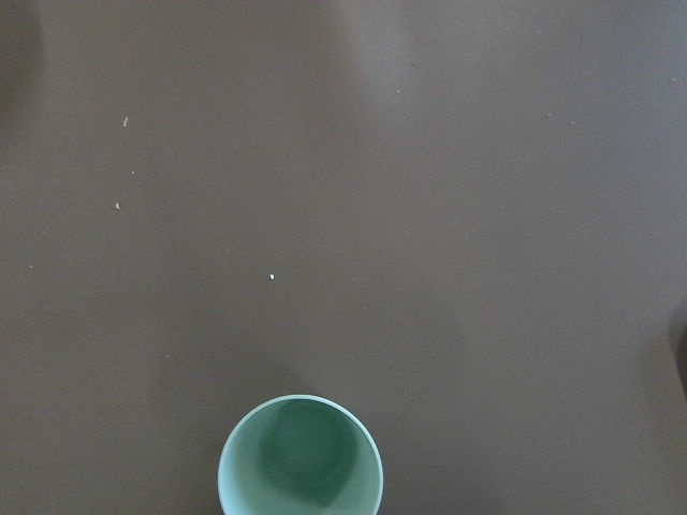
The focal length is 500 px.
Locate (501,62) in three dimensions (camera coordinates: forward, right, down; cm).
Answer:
(35.9, 11.4, -14.3)

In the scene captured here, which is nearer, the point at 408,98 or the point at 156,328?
the point at 156,328

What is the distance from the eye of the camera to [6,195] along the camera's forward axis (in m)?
0.333

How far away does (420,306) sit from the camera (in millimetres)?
331

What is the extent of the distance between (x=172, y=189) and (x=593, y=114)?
30.0 centimetres

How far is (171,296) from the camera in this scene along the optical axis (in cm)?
32.7

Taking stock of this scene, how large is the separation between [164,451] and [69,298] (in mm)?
116

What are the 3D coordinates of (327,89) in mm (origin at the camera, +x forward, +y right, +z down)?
(352, -11, -121)

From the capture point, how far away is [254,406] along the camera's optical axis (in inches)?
12.53

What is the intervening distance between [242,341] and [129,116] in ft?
0.572

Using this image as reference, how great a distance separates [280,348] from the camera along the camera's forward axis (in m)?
0.324

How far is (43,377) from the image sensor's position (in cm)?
31.6

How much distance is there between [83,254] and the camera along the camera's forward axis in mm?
329

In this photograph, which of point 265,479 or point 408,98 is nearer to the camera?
point 265,479

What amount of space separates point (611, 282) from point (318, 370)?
206 mm

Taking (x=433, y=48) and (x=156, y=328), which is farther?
(x=433, y=48)

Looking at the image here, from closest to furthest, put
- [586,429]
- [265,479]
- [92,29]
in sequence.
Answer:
[265,479]
[586,429]
[92,29]

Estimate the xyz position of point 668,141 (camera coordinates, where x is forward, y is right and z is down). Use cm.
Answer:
(35.5, 23.1, -8.5)

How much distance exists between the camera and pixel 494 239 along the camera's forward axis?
339mm

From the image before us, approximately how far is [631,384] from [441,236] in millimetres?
158

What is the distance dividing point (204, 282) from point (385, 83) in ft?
0.615

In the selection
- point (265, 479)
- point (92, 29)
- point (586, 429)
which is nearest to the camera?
point (265, 479)

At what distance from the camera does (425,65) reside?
0.357 metres
